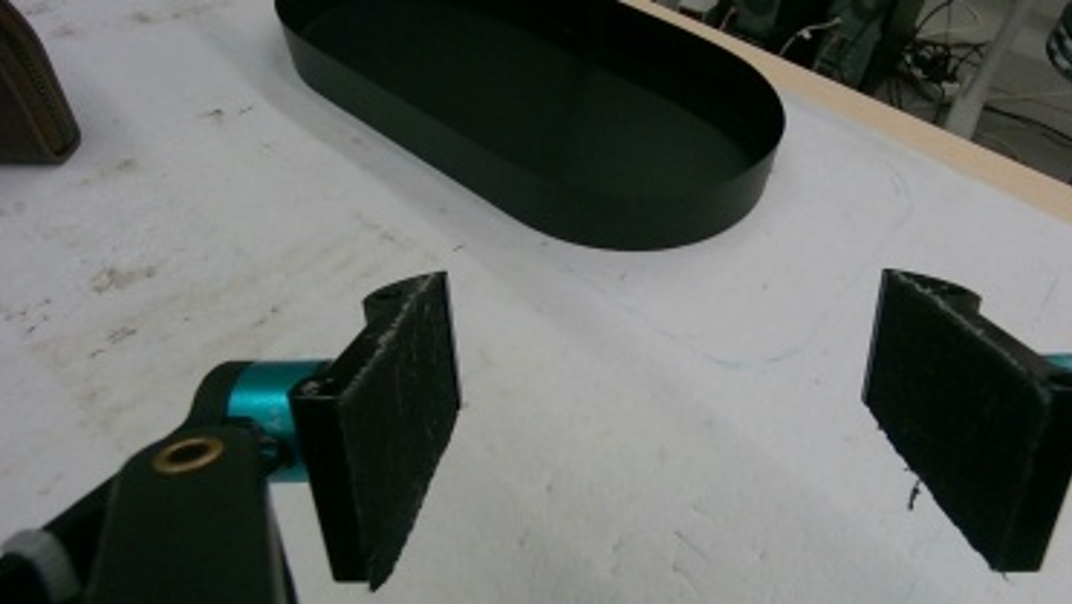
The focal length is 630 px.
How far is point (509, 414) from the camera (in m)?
0.22
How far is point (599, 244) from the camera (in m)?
0.27
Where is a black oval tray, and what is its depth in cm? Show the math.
Pixel: (593, 117)
Endpoints: (368, 124), (781, 124)
Size in the image = 781 − 368 = 413 px
True size ≈ 20.4 cm
Distance = focal length × true size ÷ size in the image = 630 × 20.4 ÷ 413 = 31.1 cm
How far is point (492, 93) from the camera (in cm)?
34.3
